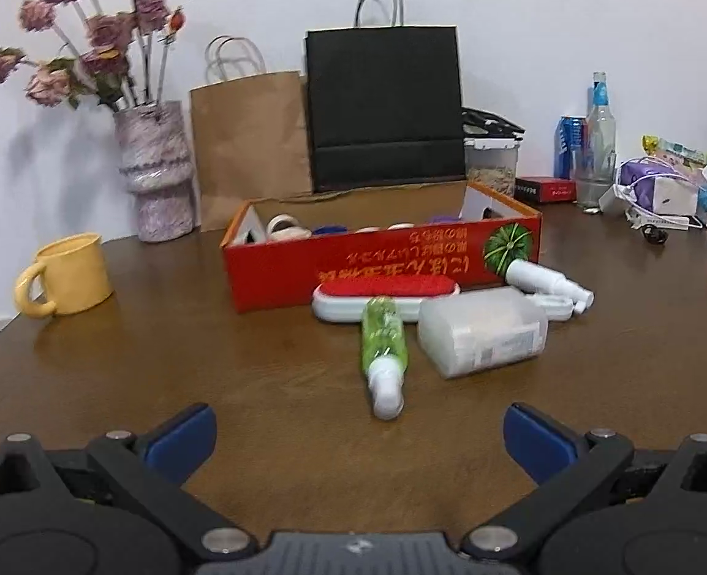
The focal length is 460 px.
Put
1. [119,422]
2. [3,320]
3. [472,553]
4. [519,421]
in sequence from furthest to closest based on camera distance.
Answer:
1. [3,320]
2. [119,422]
3. [519,421]
4. [472,553]

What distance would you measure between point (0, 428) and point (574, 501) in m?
0.407

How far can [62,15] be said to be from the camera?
2.176 feet

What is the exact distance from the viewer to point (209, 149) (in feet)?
2.519

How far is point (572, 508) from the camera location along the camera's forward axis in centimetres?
6.5

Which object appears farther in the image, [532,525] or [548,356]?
[548,356]

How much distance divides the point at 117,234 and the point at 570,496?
95.7cm

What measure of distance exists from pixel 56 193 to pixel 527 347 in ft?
3.057

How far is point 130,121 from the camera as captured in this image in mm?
662

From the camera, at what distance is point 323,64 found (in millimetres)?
683

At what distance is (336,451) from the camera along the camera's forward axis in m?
0.263

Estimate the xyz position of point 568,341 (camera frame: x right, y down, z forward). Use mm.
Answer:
(180, 45, 352)

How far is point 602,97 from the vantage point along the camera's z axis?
788 millimetres

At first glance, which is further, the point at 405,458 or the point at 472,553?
the point at 405,458

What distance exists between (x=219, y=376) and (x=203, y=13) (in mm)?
710

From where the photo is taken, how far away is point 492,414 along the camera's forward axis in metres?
0.280

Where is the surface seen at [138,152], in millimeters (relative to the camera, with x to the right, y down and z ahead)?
(-360, -225, 682)

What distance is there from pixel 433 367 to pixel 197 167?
63.0cm

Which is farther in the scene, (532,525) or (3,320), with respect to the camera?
(3,320)

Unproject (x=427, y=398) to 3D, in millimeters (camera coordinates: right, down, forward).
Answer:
(51, 76, 305)

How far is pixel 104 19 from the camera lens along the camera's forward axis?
518mm

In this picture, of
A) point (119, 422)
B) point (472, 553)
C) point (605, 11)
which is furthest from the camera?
point (605, 11)

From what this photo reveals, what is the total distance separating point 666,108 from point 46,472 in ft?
3.976
